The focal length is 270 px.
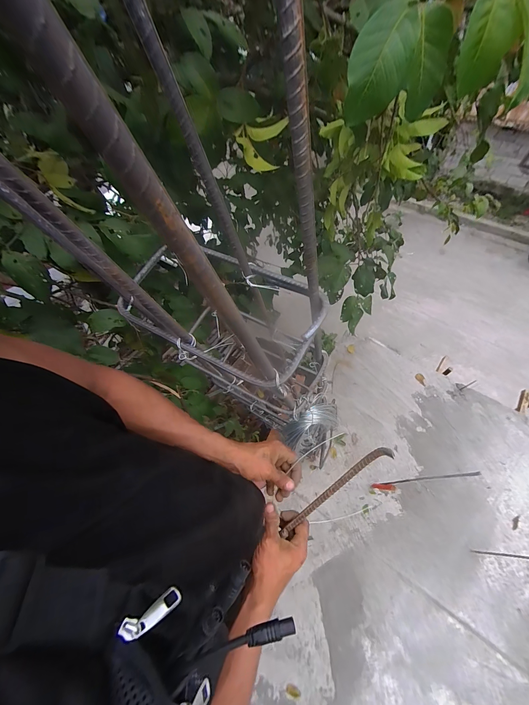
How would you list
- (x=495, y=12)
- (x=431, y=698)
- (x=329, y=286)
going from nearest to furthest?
(x=495, y=12) < (x=329, y=286) < (x=431, y=698)

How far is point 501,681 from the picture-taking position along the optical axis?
1609mm

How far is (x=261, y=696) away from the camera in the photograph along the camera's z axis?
1685 millimetres

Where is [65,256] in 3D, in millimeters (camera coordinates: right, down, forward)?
(-441, -214, 610)

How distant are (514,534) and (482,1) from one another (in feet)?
9.13

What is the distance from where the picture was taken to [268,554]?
0.39 metres

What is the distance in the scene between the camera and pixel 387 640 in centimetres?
172.6

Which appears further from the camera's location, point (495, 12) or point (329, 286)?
point (329, 286)

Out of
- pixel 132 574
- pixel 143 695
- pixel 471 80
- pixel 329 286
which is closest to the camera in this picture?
pixel 143 695

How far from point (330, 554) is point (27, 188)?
2410 mm

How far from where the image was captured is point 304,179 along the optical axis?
7.77 inches

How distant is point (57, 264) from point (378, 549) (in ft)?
7.83

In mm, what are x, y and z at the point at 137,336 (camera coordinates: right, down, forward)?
(-426, -55, 924)

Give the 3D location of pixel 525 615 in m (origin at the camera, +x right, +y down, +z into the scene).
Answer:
(1.685, 1.696, 1.775)

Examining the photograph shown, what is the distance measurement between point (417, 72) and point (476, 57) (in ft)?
0.22

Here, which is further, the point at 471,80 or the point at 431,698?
the point at 431,698

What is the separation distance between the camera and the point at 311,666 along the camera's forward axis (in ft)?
5.66

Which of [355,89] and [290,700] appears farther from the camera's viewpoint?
[290,700]

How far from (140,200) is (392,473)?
2513 mm

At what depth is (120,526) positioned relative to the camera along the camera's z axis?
8.42 inches

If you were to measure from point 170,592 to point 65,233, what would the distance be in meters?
0.27

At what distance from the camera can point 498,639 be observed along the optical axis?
171.7 cm

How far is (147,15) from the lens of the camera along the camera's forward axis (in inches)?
6.46
